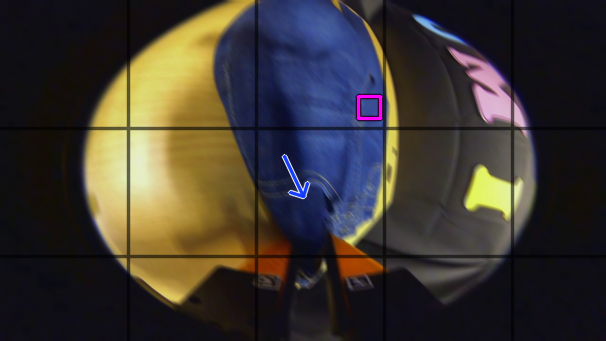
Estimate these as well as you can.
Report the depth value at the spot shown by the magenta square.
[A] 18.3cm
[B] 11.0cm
A
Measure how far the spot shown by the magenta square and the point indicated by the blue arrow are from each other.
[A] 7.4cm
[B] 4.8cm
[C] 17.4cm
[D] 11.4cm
C
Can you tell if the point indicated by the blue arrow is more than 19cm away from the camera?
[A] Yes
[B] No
B
